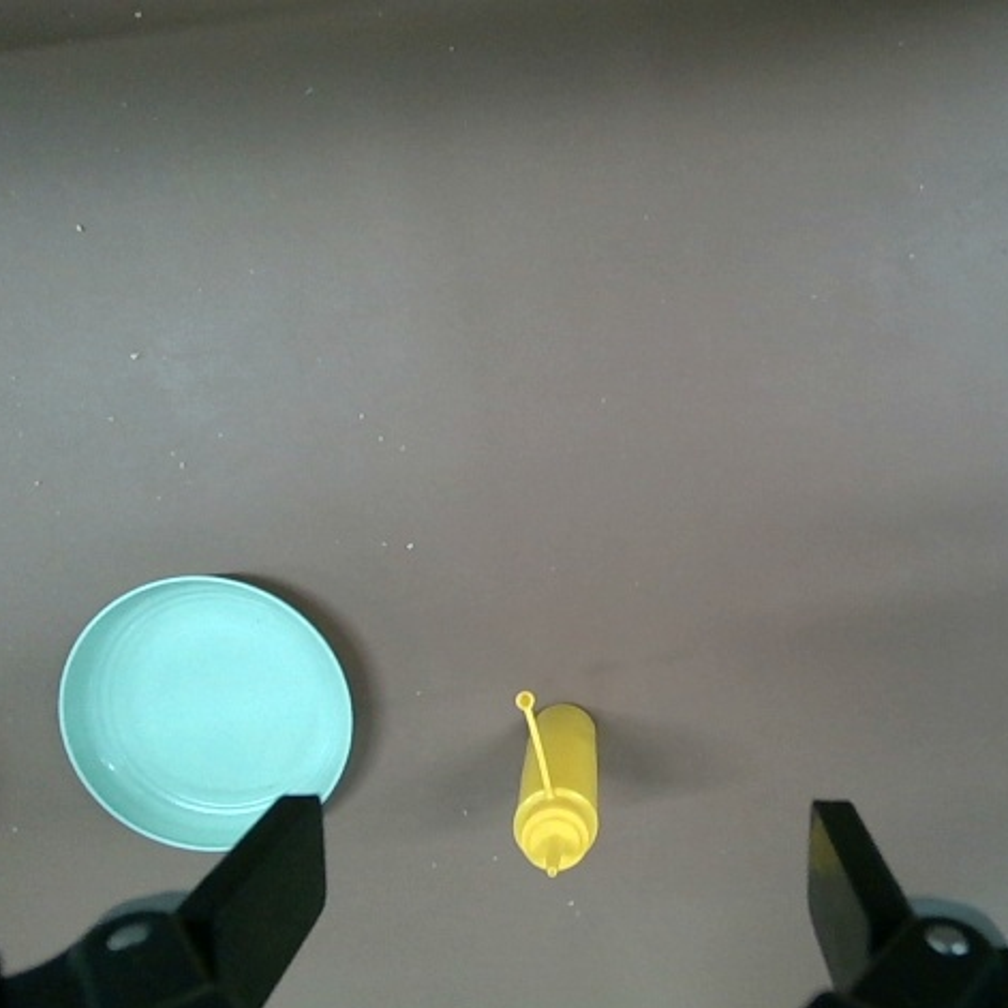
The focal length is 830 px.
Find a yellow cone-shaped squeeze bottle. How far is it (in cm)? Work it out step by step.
Position in the image: (555, 812)
Edges: (521, 784), (596, 785)
Size in the image = √((596 - 521)² + (785 - 784)²) = 75 px
Real size ≈ 4.4 cm
Depth = focal length · real size / size in the image = 830 · 4.4 / 75 = 48.7 cm
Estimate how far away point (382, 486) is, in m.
0.573
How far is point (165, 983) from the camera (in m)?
0.096
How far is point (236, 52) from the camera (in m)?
0.531
